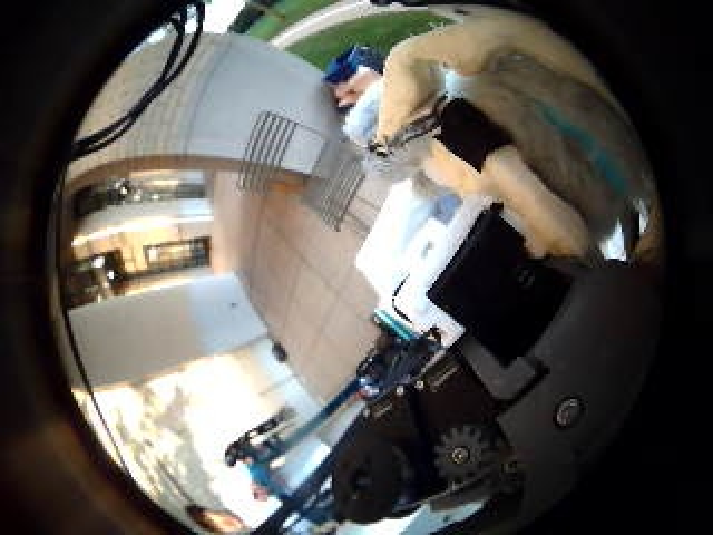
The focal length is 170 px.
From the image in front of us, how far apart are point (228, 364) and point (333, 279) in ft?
8.094

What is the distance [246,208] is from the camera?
284.5 cm

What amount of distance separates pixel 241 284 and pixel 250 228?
5.052ft

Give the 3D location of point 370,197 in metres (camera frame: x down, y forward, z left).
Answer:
(-0.514, 1.281, -0.124)

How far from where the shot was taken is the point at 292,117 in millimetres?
894

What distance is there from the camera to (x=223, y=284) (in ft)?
10.965

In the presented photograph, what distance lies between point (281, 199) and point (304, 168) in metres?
0.987

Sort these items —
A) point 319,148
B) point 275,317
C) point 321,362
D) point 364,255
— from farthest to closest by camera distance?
point 275,317 → point 321,362 → point 319,148 → point 364,255

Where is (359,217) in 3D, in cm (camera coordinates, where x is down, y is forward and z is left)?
(-37.3, 136.9, -3.8)

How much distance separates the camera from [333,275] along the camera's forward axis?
1.640m

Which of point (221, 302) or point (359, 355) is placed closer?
point (359, 355)

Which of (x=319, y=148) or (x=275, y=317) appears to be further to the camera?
(x=275, y=317)

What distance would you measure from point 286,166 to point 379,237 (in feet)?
3.697

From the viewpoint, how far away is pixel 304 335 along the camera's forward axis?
2.143 m

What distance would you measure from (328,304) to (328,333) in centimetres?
36.8

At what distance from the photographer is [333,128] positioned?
1.154 m

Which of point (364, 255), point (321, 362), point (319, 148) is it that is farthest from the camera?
point (321, 362)

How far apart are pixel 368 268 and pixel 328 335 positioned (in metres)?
1.632

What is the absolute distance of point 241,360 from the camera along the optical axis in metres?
2.304

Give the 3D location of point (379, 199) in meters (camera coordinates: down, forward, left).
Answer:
(-0.480, 1.238, -0.187)

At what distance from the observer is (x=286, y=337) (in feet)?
8.178

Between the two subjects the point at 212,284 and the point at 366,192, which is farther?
the point at 212,284

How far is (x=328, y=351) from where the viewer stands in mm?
1877
